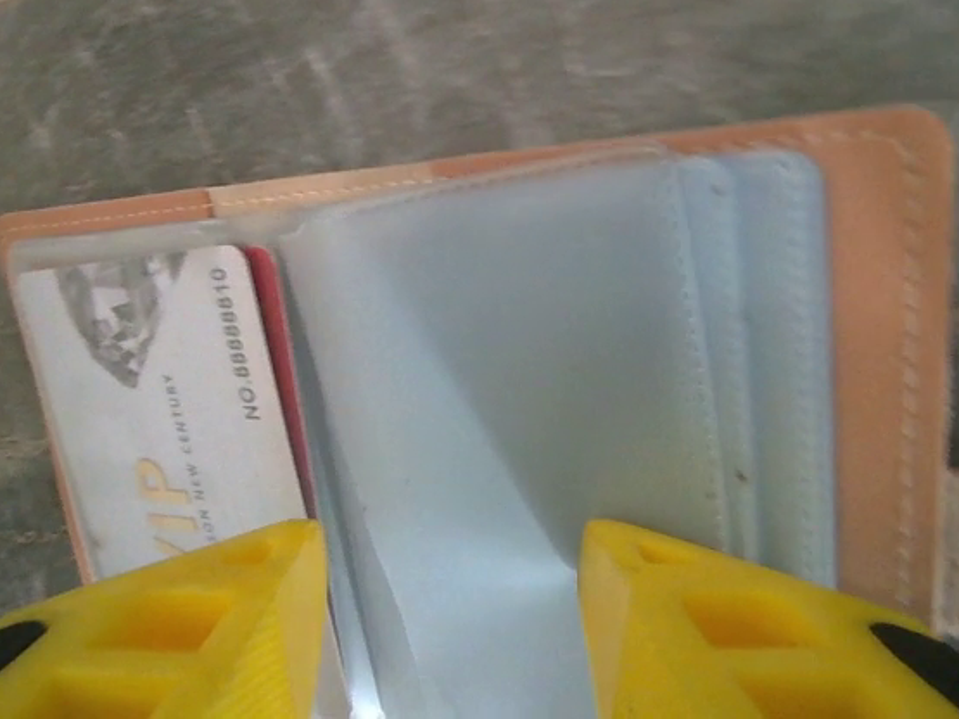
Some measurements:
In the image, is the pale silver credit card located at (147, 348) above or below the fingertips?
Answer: Above
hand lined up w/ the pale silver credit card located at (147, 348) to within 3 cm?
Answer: Nope
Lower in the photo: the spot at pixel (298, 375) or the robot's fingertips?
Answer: The robot's fingertips
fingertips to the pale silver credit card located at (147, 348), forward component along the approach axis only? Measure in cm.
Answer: 3.3 cm
